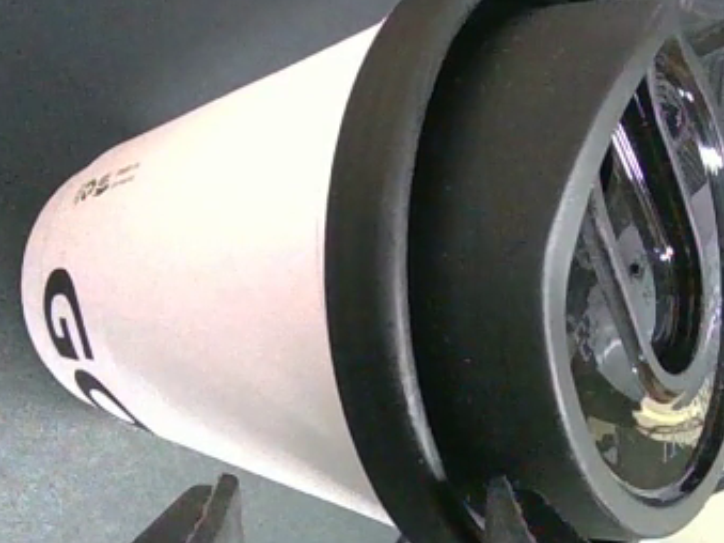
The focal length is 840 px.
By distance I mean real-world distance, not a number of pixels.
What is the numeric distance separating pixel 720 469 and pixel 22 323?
13.5cm

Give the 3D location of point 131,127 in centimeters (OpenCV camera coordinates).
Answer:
(-5.4, -3.4, 19.6)

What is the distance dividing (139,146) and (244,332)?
0.067 m

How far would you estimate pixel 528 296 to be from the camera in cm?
8.6

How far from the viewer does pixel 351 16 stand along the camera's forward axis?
9.87 inches

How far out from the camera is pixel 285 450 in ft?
0.357

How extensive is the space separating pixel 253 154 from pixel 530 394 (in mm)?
47

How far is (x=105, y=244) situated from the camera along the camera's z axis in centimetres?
13.6

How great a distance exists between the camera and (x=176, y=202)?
12.0cm

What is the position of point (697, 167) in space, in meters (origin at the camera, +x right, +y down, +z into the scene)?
(0.049, -0.015, 0.122)

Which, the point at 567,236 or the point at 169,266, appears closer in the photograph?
the point at 567,236

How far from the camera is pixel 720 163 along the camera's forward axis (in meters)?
0.127

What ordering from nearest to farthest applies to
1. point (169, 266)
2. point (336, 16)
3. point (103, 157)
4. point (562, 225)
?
1. point (562, 225)
2. point (169, 266)
3. point (103, 157)
4. point (336, 16)

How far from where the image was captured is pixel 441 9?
0.096 meters

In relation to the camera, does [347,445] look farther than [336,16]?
No

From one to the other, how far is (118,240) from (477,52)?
65mm

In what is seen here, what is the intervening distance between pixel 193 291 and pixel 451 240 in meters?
0.040

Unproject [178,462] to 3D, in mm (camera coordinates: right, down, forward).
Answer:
(-44, 46, 203)

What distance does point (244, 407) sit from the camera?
0.361 ft

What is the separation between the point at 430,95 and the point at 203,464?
13.8cm

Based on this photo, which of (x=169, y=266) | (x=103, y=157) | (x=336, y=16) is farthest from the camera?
(x=336, y=16)

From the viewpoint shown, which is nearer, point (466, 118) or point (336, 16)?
point (466, 118)

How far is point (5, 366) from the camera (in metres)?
0.173
